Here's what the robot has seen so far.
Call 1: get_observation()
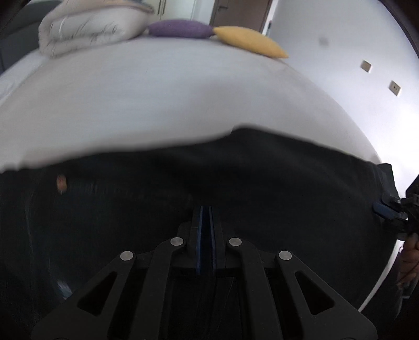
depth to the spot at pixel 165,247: 7.6 cm.
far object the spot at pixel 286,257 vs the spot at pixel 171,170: The spot at pixel 171,170.
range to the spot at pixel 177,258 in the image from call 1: 7.2 cm.
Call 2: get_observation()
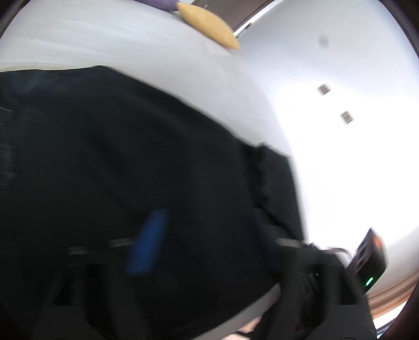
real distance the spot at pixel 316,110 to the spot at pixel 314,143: 34.1 cm.
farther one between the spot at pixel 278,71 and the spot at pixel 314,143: The spot at pixel 278,71.
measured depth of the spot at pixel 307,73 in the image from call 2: 134.7 cm.
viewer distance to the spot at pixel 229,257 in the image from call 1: 7.3 cm.
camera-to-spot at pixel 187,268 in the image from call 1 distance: 6.6 cm.
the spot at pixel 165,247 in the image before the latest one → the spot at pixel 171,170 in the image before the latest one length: 8.3 cm.
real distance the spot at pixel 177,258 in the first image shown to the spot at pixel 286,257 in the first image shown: 5.4 cm.
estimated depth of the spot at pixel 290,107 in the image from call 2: 148.0 cm.
